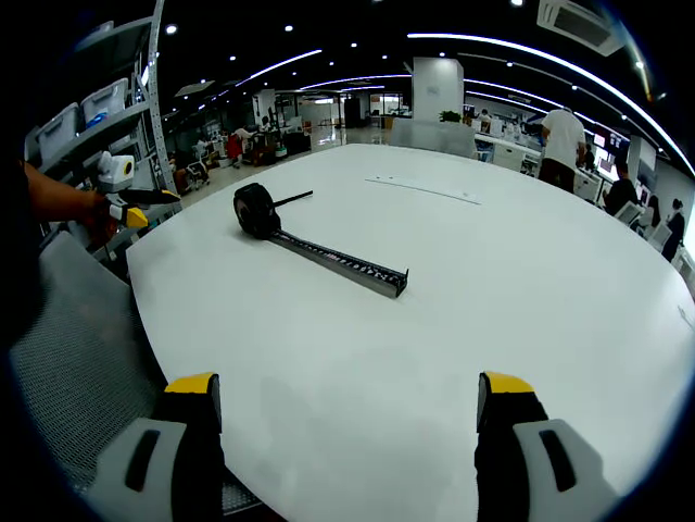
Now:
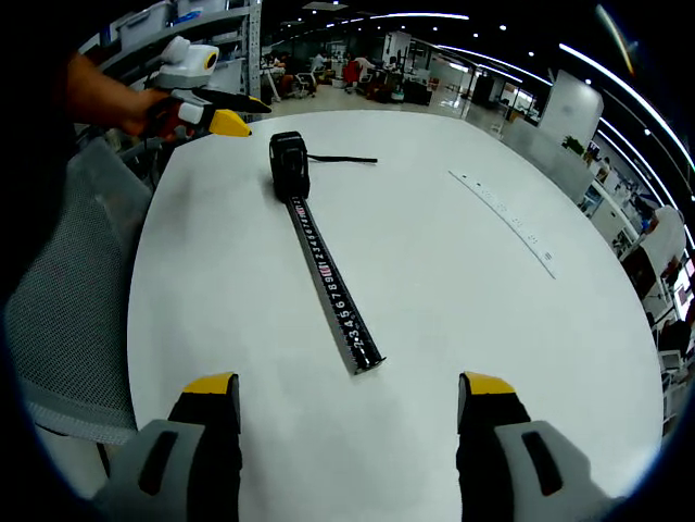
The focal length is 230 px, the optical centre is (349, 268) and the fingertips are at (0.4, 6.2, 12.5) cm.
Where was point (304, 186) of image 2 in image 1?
[276, 221]
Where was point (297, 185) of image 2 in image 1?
[270, 223]
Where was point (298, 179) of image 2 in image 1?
[269, 218]
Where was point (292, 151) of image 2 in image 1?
[262, 194]
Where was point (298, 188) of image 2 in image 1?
[272, 225]
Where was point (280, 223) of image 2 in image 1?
[273, 253]
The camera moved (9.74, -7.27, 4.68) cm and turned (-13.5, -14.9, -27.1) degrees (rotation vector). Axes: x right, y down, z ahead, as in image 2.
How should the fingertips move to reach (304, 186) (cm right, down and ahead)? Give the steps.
Same point in image 1: (276, 221)
Lens distortion: small
With the camera's turn undone = (276, 221) rotated by (13.5, 14.9, 27.1) degrees = (376, 148)
Shift in x = 376 - 304 = 72 px
Pixels from centre = 376 - 349 = 27 px
Depth = (focal length * move right - pixels from centre * move ahead) / shift = (230 * 9.74 - 27 * 4.68) / 72 = (2240.2 - 126.36) / 72 = 2113.84 / 72 = 29.4 cm
Right of the camera ~ -6.1 cm
Down from the camera ~ -11.1 cm
Offset = (right, down, depth) - fingertips = (-6.1, -11.1, 29.4) - (0.4, 6.2, 12.5) = (-6.5, -17.3, 16.9) cm
Between the fingers? no
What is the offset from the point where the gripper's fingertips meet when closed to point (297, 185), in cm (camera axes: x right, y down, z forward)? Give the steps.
Same point in image 1: (270, 223)
Lens distortion: small
With the camera's turn undone = (270, 223) rotated by (13.5, 14.9, 27.1) degrees = (370, 148)
Shift in x = 370 - 297 = 73 px
Pixels from centre = 370 - 349 = 21 px
Depth = (focal length * move right - pixels from centre * move ahead) / shift = (230 * 9.74 - 21 * 4.68) / 73 = (2240.2 - 98.28) / 73 = 2141.92 / 73 = 29.3 cm
Right of the camera ~ -7.2 cm
Down from the camera ~ -11.3 cm
Offset = (right, down, depth) - fingertips = (-7.2, -11.3, 29.3) - (0.4, 6.2, 12.5) = (-7.6, -17.5, 16.8) cm
Between the fingers? no
